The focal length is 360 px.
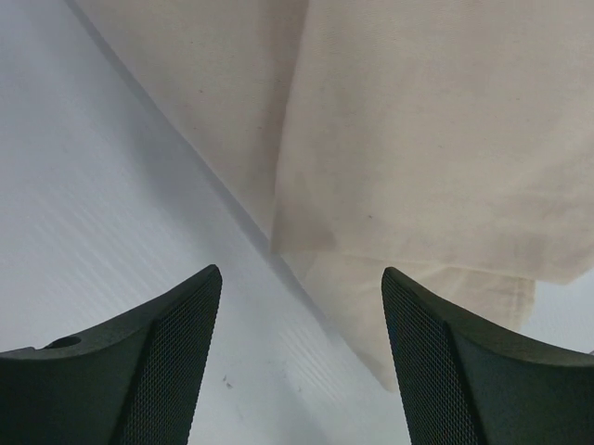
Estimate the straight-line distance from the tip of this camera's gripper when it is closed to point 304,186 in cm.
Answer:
5.7

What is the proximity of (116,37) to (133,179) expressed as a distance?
0.231ft

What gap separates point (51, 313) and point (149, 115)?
0.135 metres

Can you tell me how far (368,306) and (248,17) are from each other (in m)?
0.164

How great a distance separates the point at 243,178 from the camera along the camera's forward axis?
0.196 m

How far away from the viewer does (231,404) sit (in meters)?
0.286

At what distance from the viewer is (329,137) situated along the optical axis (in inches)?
7.00

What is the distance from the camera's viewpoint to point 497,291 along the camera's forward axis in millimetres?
225

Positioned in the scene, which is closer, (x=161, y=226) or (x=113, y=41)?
(x=113, y=41)

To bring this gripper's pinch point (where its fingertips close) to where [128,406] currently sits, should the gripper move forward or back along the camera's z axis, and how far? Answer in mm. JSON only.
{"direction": "back", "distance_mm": 78}

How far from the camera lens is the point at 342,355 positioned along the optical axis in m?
0.298

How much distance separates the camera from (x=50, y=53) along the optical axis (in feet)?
0.547

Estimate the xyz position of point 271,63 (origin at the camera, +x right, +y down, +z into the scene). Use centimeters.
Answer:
(-1.5, -7.7, 17.1)

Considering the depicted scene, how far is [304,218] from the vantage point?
7.70 inches

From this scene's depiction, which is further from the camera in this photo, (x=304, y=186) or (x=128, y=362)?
(x=304, y=186)

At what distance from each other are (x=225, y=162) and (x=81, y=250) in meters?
0.099

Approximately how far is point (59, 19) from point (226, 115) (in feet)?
0.276

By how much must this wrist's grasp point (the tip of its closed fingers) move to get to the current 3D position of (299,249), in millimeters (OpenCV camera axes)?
(-1, -7, 53)

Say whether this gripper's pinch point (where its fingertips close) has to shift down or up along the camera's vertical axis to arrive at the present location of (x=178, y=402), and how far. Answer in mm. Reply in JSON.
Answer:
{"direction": "down", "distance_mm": 29}

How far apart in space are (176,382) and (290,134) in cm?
12.3

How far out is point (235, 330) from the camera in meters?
0.258

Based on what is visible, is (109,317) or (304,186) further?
(109,317)

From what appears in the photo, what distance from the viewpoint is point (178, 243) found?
0.221m

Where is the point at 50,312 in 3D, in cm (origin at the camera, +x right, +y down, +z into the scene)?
(-15.3, 5.3, 21.6)

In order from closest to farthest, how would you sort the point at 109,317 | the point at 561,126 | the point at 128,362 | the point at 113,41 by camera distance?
the point at 128,362, the point at 113,41, the point at 561,126, the point at 109,317

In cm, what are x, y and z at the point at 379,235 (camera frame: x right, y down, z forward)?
(4.2, 0.5, 19.9)

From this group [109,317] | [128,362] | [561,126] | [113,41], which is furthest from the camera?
[109,317]
